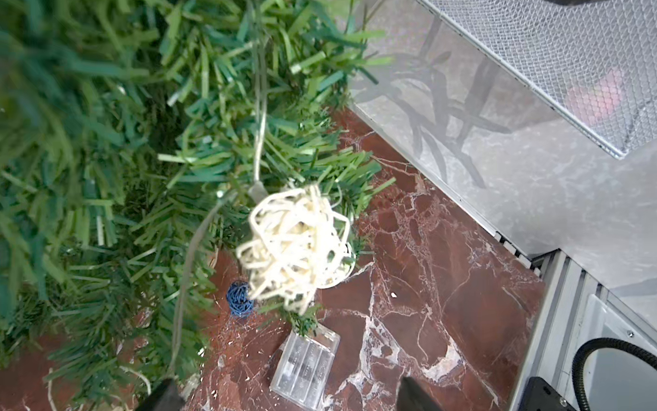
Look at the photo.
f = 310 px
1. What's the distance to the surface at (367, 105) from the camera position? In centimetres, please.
61.6 centimetres, roughly.
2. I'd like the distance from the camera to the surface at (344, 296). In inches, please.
Roughly 15.4 inches.
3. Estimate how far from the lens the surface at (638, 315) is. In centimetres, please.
Depth: 55.9 centimetres.
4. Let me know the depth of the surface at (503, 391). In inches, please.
The camera is 16.2 inches from the surface at (503, 391).
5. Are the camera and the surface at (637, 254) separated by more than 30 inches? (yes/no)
No.
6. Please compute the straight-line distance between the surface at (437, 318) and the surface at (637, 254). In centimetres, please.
About 31.7 centimetres apart.
